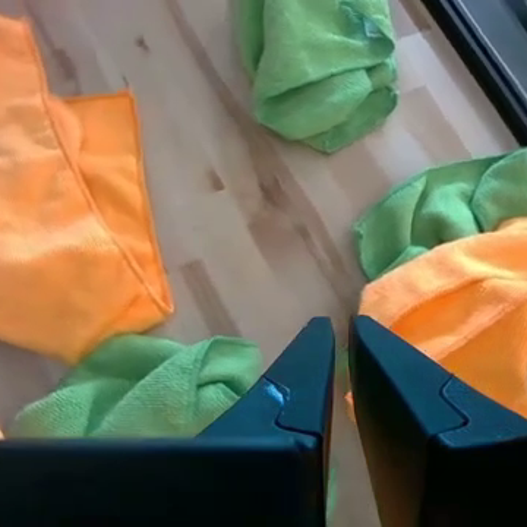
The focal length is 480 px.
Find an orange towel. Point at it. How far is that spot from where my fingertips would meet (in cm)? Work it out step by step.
Where the fingertips would meet: at (350, 342), depth ~ 10.9 cm
Orange towel: at (19, 243), depth ~ 32.7 cm
Forward = object depth - fingertip depth = 32.7 - 10.9 = 21.8 cm
Right of the fingertips ~ -20.8 cm
Down from the fingertips ~ -3.1 cm
Straight-line distance = sqrt(forward**2 + right**2 + down**2) = sqrt(21.8**2 + (-20.8)**2 + (-3.1)**2) = 30.3 cm
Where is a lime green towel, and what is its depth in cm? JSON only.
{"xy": [152, 387], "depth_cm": 30.1}
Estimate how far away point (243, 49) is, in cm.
41.1
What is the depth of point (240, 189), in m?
0.393
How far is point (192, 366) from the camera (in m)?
0.309
